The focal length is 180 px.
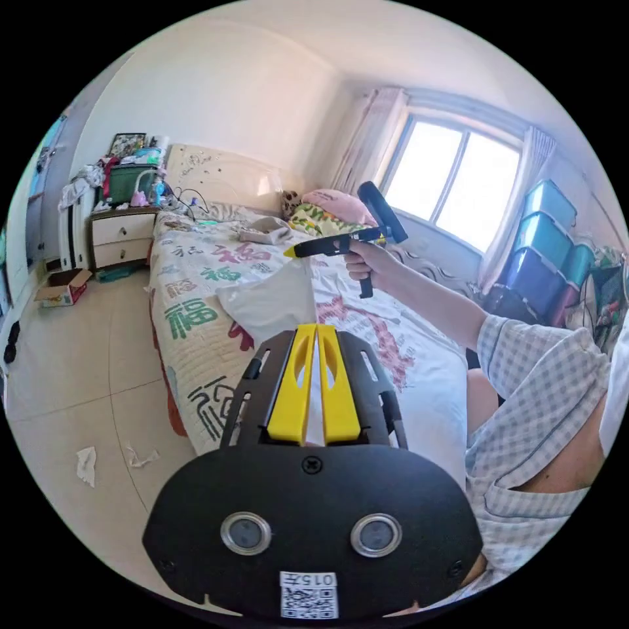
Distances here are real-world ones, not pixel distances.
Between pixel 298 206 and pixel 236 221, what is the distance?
3.247 ft

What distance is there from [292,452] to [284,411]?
0.065 feet

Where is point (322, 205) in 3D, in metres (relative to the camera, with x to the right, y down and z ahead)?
(0.051, -1.229, 1.739)

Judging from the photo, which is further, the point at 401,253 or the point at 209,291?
the point at 401,253

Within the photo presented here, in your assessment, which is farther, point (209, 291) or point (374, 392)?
point (209, 291)

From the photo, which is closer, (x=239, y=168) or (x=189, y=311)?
(x=189, y=311)

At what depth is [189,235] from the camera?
2.202 feet

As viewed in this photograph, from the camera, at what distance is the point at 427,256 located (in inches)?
66.27

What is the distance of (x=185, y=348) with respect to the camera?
0.825ft

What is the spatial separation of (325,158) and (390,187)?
38.38 inches

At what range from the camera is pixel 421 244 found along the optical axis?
170.0cm

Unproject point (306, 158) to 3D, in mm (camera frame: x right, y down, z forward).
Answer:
(-144, -2127, 1860)

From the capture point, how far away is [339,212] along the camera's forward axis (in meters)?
1.671

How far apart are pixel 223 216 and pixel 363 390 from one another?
5.024 feet

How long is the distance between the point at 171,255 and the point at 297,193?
2.195 m

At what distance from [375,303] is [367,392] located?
0.600 metres

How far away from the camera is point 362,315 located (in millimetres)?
527

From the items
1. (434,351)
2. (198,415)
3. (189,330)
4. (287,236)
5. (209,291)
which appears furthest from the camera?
(287,236)

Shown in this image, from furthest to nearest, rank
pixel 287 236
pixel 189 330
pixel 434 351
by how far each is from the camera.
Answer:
pixel 287 236 > pixel 434 351 > pixel 189 330

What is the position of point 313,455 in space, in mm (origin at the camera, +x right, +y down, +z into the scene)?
(-1, 42, 48)

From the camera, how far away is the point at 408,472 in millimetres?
41

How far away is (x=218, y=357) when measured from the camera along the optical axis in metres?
0.255

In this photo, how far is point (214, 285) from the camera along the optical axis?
1.374 feet
